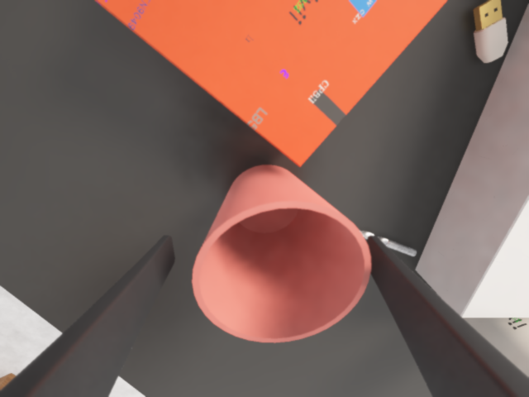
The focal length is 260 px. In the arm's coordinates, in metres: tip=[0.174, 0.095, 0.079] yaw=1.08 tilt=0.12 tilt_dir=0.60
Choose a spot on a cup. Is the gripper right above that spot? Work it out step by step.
Cup: at (278, 260)
Going straight down, the gripper lands at: (261, 204)
Error right in the picture: about 0.009 m
Error up in the picture: about -0.029 m
Picture right, in the arm's axes = (cos(yaw), sin(yaw)) = (cos(1.08), sin(1.08)) = (0.471, 0.882)
Picture up, in the arm's axes = (-sin(yaw), cos(yaw)) = (-0.882, 0.471)
Move = error right * picture right + error up * picture up = 0.009 * (0.471, 0.882) + (-0.029) * (-0.882, 0.471) = (0.030, -0.006) m
Goal = tip + move = (0.174, 0.095) + (0.030, -0.006) = (0.204, 0.089) m
Distance to move = sqrt(0.030^2 + (-0.006)^2) = 0.031 m
Lined up (within 0.02 m)? 0.031 >= 0.02, so no
